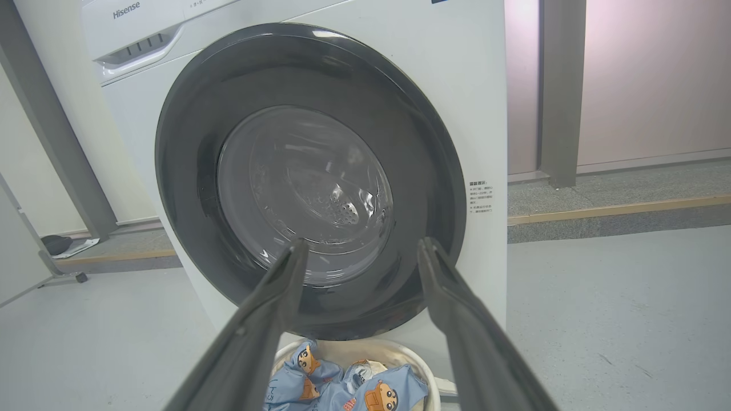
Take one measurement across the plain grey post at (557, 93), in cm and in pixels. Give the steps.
Physical span: about 15.6 cm
Endpoints: (541, 93), (581, 94)
Span in pixels = sqrt((581 - 541)^2 + (94 - 93)^2) = 40 px
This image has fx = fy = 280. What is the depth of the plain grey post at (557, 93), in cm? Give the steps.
Depth = focal length * physical span / span in pixels = 280 * 15.6 / 40 = 109.2 cm
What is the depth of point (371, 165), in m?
0.421
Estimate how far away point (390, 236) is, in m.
0.439
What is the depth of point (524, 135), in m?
1.301
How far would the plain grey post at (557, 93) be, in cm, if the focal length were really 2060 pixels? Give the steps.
Depth = focal length * physical span / span in pixels = 2060 * 15.6 / 40 = 803.4 cm
